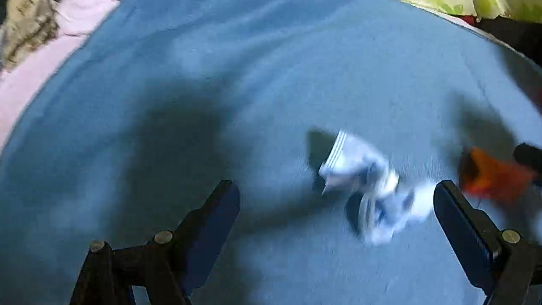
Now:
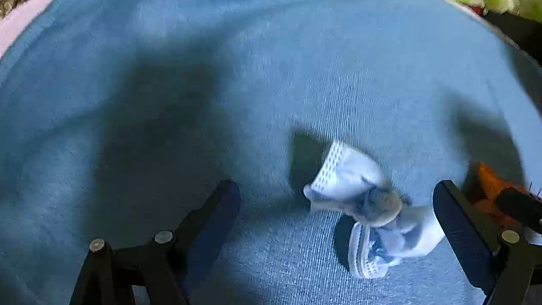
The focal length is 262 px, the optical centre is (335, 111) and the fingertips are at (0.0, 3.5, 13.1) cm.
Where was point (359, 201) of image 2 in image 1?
[362, 177]
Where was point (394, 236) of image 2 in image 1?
[394, 203]
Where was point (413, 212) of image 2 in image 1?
[409, 183]
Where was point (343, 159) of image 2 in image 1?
[347, 144]
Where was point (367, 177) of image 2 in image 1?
[368, 156]
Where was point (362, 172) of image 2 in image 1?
[363, 152]
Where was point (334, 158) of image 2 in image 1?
[340, 144]
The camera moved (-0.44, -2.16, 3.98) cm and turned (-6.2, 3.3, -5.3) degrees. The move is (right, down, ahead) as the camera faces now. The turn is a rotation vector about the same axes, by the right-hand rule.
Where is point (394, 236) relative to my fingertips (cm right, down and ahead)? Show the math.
Same point in image 1: (394, 203)
Lens distortion: too large to triangulate
Depth by eye ≈ 11.1 cm
Right of the camera ≈ 2.8 cm
Down from the camera ≈ 5.8 cm
Offset = (right, down, depth) − fingertips = (2.8, 5.8, 11.1) − (0.0, 3.5, 13.1) = (2.8, 2.3, -2.0) cm
If I closed now, would that point be between the fingertips? maybe
